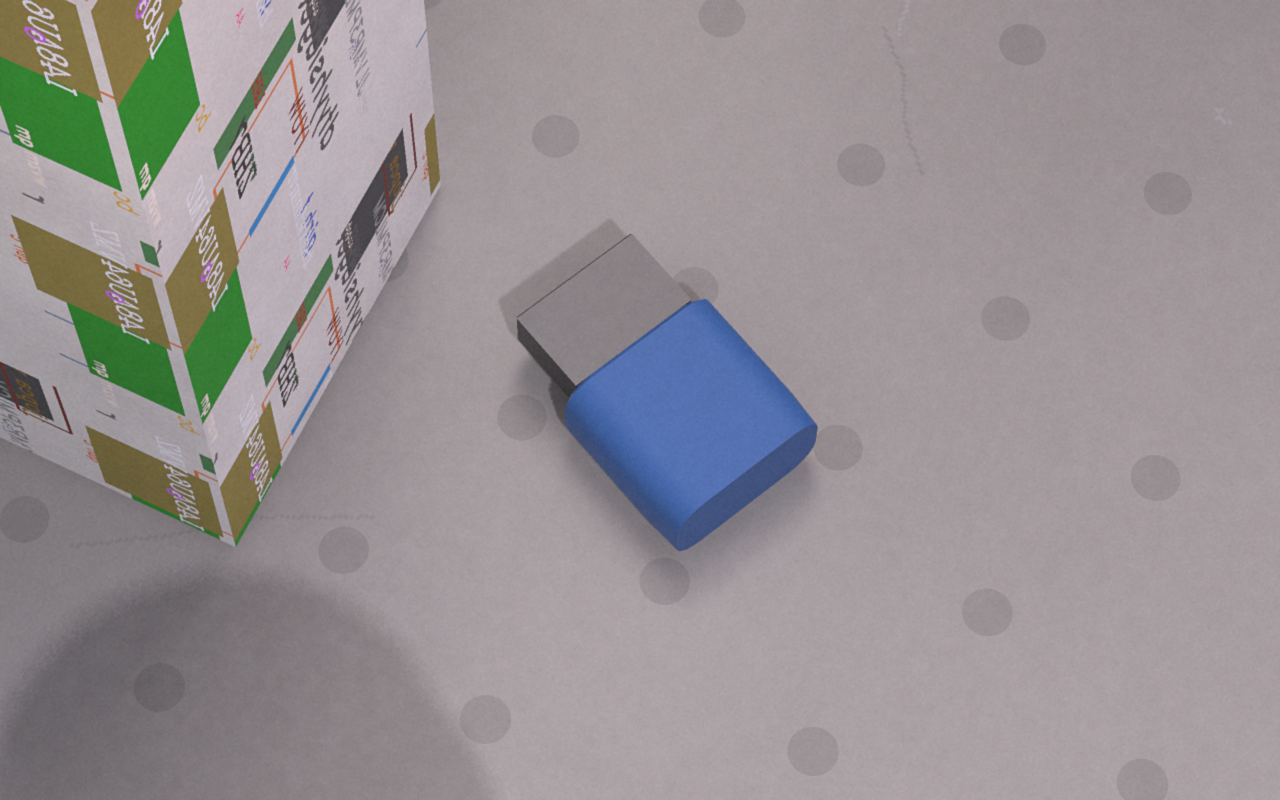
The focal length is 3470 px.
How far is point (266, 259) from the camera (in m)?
0.449
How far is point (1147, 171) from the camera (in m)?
0.522
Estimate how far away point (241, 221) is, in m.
0.432
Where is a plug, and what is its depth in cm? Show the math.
Location: (665, 393)
Opposite edges: (566, 280), (755, 497)
Size in the image = √((755 − 566)² + (497 − 280)²) = 288 px
Actual size ≈ 4.1 cm
Distance = focal length × actual size / size in the image = 3470 × 4.1 / 288 = 49.4 cm
